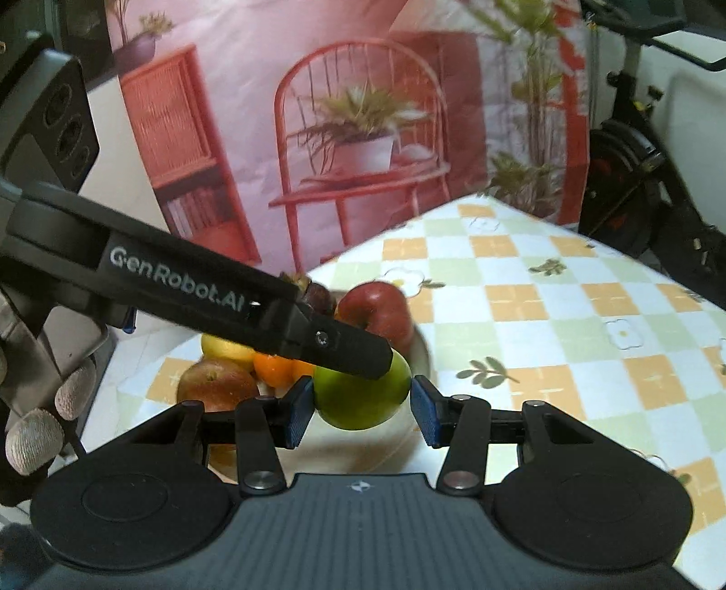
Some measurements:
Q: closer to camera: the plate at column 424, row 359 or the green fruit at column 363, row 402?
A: green fruit
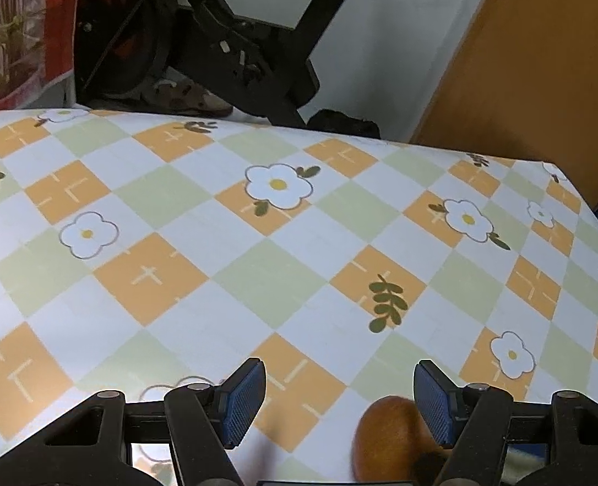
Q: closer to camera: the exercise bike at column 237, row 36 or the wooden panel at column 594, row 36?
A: wooden panel
